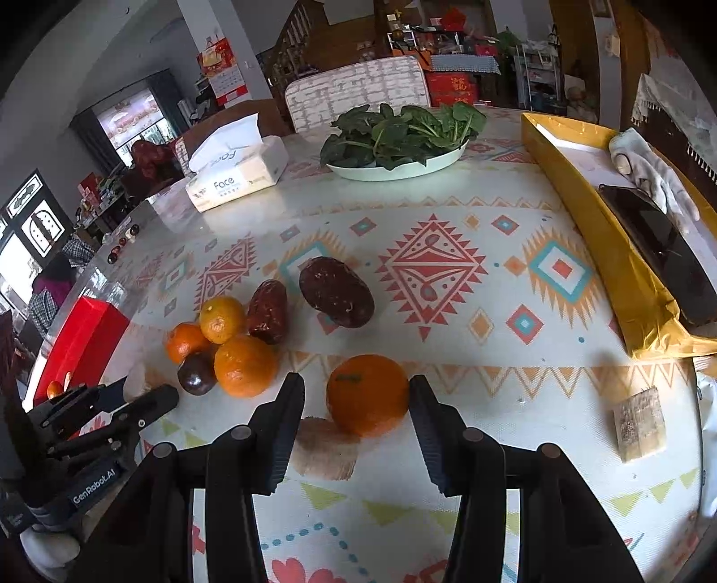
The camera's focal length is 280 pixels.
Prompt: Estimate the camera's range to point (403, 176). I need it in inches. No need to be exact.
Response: Close to 10 inches.

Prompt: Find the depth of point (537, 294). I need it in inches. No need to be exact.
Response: I'd say 5 inches.

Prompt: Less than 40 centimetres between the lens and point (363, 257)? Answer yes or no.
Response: yes

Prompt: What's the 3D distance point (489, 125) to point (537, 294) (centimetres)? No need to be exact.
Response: That's roughly 34 centimetres.

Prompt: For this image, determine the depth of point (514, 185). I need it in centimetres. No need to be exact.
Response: 21 centimetres.

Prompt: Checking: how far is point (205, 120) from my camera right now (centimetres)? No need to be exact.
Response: The camera is 68 centimetres from point (205, 120).

